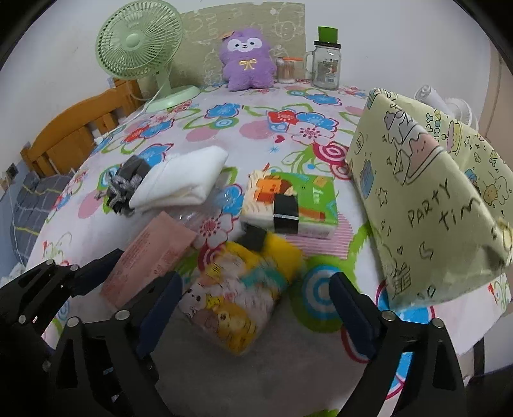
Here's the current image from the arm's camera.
Find the true width of the green tissue pack at pixel 295,202. Give it in inches. Just the number.
2.8

Looking at this photo, what's the depth of the purple plush? Give it in inches. Just the number.
14.9

Which has the lower depth value, the green tissue pack at pixel 295,202 or the yellow cartoon tissue pack at pixel 244,289?
yellow cartoon tissue pack

